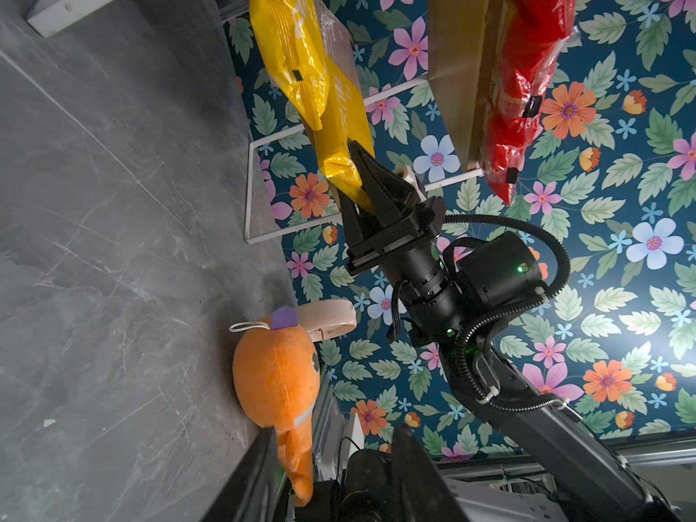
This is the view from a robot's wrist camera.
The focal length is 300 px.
[request] gripper close to the yellow pack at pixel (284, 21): should it move right or left to line up?
[reply] Left
[request] camera frame: the location of the orange plush toy at pixel (275, 362) relative to the yellow pack at pixel (284, 21), as left/right, up/down, forward/back distances? Round it.
[reply] Left by 0.03 meters; down by 0.23 meters; forward by 0.12 meters
